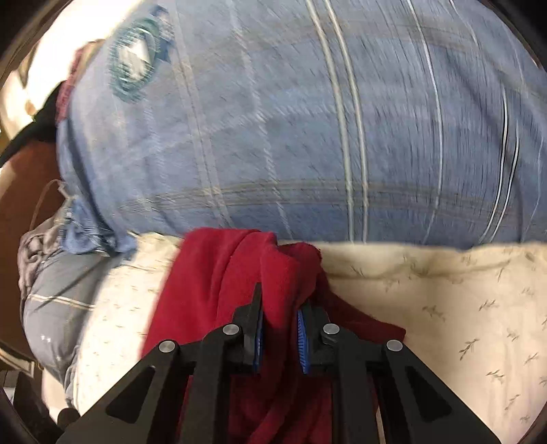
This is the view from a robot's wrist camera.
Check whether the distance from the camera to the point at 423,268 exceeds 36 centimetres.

No

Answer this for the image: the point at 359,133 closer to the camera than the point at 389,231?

Yes

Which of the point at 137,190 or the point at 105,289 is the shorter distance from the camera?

The point at 137,190

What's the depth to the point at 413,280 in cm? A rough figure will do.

18 centimetres

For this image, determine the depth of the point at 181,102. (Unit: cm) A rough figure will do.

20 centimetres

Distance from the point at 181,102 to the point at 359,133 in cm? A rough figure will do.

20 centimetres

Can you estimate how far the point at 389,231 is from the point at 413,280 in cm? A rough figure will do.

6 centimetres

